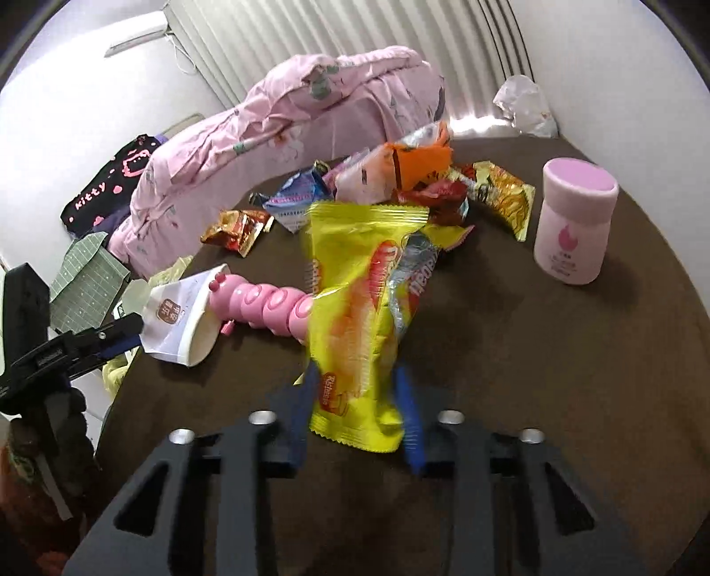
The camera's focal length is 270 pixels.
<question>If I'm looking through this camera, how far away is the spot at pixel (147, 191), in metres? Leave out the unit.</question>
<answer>0.719</answer>
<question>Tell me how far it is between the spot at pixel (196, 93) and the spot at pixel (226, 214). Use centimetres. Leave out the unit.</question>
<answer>287.0</answer>
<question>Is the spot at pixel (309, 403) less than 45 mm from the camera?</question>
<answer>no</answer>
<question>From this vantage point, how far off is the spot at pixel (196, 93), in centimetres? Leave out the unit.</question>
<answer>183.4</answer>
